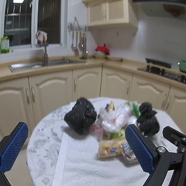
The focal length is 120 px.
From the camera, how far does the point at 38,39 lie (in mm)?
1110

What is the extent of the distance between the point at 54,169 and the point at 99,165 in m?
0.119

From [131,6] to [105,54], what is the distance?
2.924ft

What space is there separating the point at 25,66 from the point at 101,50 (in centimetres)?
123.4

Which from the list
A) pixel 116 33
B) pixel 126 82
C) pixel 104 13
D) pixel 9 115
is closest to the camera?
pixel 9 115

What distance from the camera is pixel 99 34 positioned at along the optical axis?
76.84 inches

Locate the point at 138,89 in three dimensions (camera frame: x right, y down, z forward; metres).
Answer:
(0.446, -0.029, 1.110)

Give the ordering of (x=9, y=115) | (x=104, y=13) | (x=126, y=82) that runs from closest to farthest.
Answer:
(x=9, y=115) < (x=126, y=82) < (x=104, y=13)

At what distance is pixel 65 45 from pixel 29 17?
67.8cm

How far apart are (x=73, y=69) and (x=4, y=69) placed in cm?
69.0

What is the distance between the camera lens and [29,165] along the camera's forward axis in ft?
0.795

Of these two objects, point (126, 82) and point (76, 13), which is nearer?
point (126, 82)

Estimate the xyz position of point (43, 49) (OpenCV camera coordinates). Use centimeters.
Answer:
(-62.0, -56.0, 137.1)

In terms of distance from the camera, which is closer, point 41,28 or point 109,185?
point 109,185

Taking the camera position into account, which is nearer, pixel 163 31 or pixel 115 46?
pixel 163 31

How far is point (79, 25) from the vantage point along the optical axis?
1.648 m

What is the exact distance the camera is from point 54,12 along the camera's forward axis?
54.90 inches

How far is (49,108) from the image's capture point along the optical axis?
1078 mm

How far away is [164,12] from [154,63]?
0.664 m

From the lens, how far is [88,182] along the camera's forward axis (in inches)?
9.06

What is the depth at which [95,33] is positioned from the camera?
1882mm

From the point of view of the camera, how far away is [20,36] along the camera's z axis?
3.979ft

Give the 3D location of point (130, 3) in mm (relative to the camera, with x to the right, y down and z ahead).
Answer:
(533, -1117, 1166)
